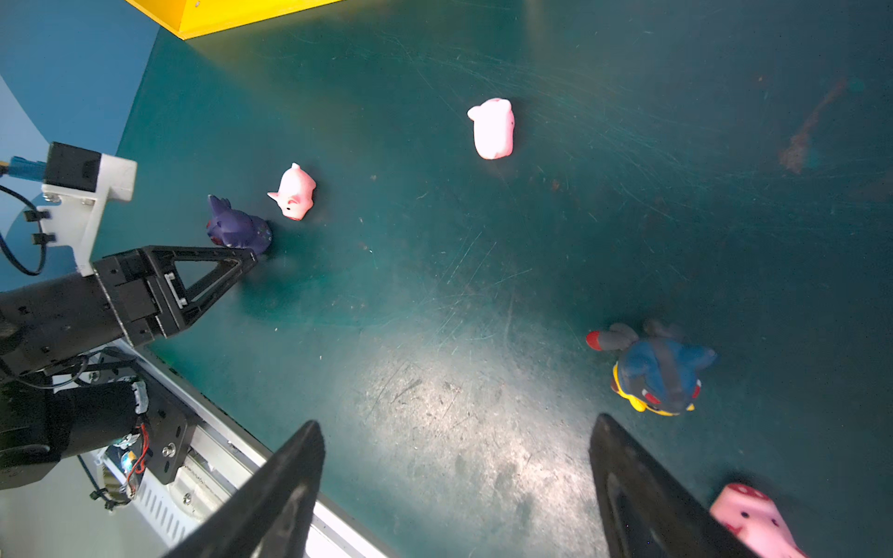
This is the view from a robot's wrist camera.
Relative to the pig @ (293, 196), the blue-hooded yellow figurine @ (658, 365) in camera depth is closer.
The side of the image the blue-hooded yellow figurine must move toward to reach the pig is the left.
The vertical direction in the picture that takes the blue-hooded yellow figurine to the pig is up.
